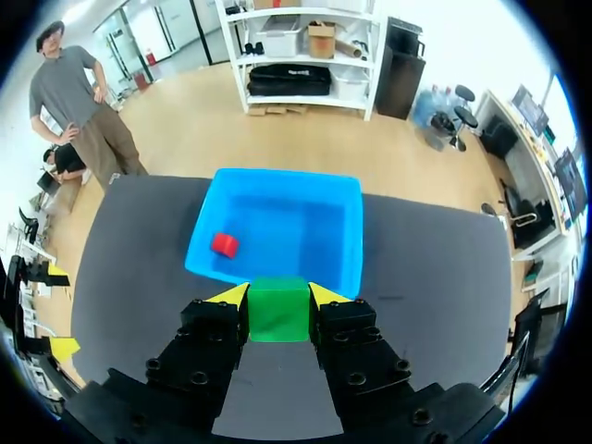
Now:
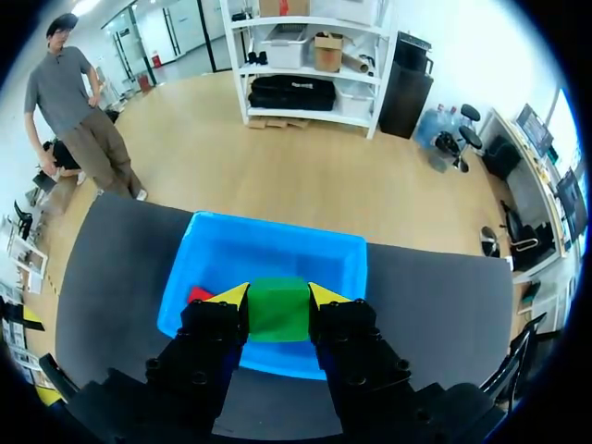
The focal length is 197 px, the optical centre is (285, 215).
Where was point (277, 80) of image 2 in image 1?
[274, 68]
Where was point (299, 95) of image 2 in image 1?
[296, 82]
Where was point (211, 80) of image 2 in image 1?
[208, 73]
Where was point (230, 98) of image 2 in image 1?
[229, 89]
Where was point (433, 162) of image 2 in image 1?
[430, 141]
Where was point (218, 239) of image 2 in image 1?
[236, 195]
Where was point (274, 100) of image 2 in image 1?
[272, 88]
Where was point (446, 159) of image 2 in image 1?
[443, 138]
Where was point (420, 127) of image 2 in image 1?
[416, 108]
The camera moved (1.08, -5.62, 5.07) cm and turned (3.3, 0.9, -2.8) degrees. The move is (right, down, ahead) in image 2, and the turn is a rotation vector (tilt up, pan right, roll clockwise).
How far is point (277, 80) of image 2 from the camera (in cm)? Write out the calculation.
In image 1: (274, 68)
Lens distortion: too large to triangulate
Estimated depth ≈ 140.7 cm
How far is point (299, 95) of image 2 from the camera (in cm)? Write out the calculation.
In image 1: (296, 82)
Lens distortion: too large to triangulate
Estimated depth ≈ 136.2 cm
